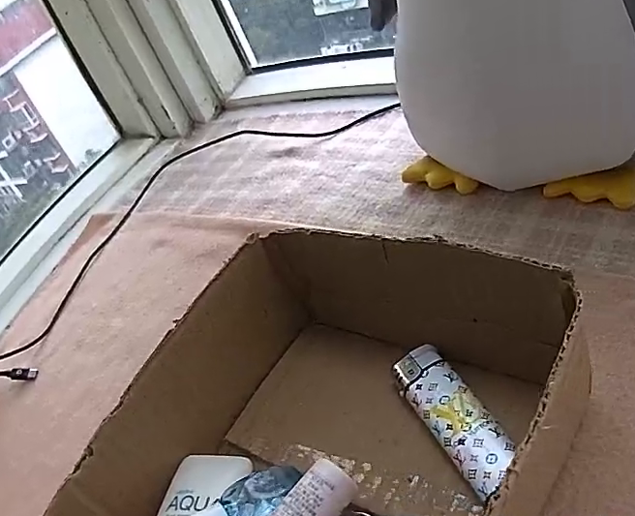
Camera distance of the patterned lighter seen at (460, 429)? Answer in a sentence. The picture puts the patterned lighter seen at (460, 429) at a depth of 0.214 m.
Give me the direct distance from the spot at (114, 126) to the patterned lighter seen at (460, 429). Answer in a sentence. The distance of the spot at (114, 126) from the patterned lighter seen at (460, 429) is about 0.564 m.
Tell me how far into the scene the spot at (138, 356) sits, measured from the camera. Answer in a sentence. Relative to the camera, the spot at (138, 356) sits at a depth of 0.375 m.
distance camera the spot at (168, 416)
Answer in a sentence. Along the camera's viewing axis, the spot at (168, 416) is 0.263 m out.
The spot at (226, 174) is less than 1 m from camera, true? yes
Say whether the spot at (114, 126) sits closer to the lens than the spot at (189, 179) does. no
